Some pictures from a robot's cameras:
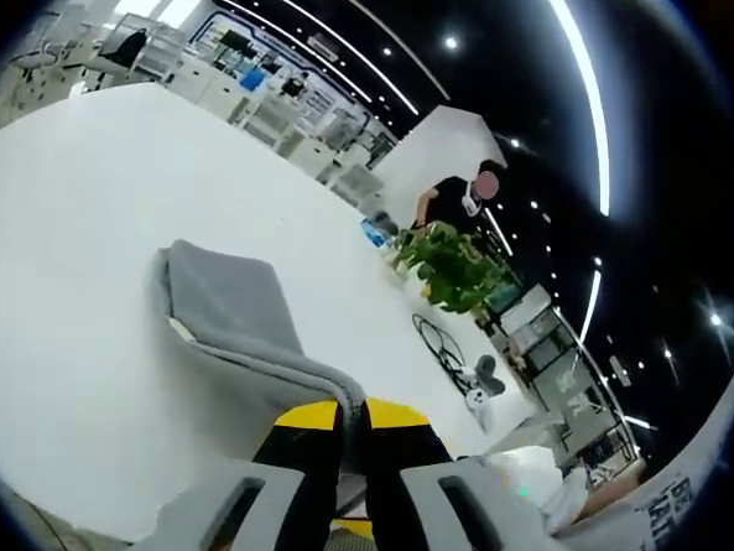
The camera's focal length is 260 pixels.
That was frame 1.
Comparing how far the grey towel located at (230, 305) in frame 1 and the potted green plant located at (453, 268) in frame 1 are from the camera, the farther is the potted green plant.
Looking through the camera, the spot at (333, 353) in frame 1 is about 390 mm away.
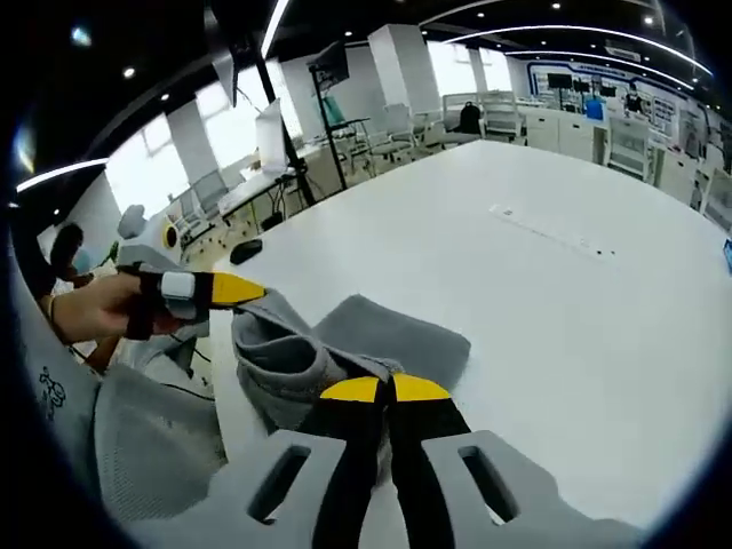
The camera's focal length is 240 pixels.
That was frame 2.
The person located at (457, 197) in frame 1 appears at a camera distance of 1786 mm.
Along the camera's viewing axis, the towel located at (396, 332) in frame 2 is 268 mm out.
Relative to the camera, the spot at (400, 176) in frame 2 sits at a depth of 728 mm.
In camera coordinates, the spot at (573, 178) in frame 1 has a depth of 2509 mm.
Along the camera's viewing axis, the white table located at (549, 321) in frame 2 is 228 mm out.
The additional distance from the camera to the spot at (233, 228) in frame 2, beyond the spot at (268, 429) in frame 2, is 3061 mm.
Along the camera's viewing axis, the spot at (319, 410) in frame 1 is 96 mm out.
